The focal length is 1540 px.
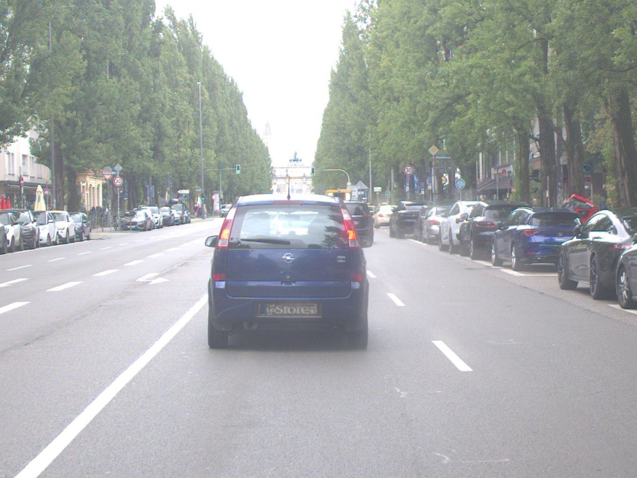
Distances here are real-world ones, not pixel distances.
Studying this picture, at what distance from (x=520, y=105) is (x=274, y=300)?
166ft

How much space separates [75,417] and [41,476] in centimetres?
248

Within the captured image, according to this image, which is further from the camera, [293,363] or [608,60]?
[608,60]

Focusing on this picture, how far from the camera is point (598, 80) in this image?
1638 inches

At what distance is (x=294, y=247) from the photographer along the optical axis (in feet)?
49.6

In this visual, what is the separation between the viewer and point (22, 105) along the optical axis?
249ft

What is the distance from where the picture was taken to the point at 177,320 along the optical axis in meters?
19.9

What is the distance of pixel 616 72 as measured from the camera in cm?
4292

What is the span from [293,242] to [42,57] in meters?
63.3

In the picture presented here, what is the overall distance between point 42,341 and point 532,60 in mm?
40829

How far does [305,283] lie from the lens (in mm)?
14981

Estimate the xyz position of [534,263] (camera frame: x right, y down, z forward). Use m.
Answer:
(4.87, 0.56, 34.64)

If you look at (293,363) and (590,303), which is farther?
(590,303)

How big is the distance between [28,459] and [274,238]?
6.39 metres

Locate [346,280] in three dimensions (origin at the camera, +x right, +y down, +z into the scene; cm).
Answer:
(27, 40, 1502)

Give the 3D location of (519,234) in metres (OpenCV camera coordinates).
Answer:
(4.69, -0.10, 36.04)

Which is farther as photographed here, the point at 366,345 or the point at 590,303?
the point at 590,303

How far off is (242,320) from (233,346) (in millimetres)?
378

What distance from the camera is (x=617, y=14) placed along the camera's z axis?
37377 millimetres

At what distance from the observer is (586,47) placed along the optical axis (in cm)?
4145

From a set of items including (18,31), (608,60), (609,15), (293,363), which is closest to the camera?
(293,363)

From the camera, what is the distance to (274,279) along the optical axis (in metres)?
15.1

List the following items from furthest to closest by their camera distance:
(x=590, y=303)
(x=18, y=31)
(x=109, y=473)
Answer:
(x=18, y=31), (x=590, y=303), (x=109, y=473)
